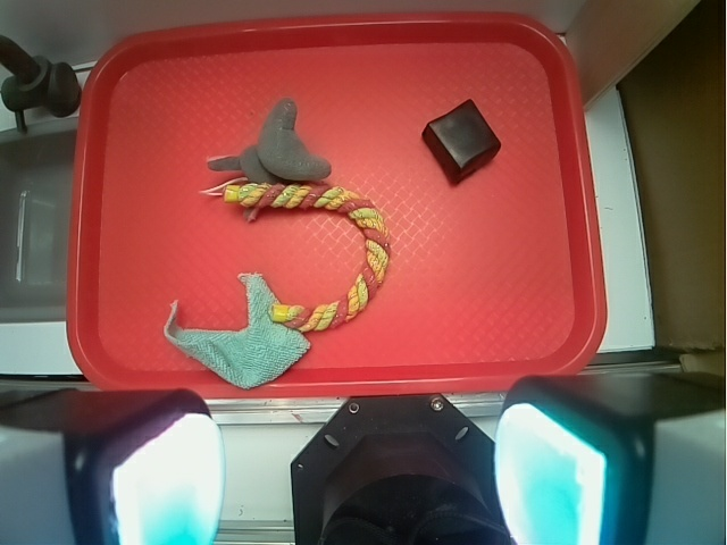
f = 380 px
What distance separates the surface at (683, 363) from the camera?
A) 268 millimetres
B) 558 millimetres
A)
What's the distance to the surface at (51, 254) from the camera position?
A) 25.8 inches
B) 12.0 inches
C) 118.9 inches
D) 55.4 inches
B)
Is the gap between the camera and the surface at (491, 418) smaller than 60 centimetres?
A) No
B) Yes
B)
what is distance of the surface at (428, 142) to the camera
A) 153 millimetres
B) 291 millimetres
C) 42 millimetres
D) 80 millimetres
B)
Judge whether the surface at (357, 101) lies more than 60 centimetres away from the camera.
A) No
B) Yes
A)
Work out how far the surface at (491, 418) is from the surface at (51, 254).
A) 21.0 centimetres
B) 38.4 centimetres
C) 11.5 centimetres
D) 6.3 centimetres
B)
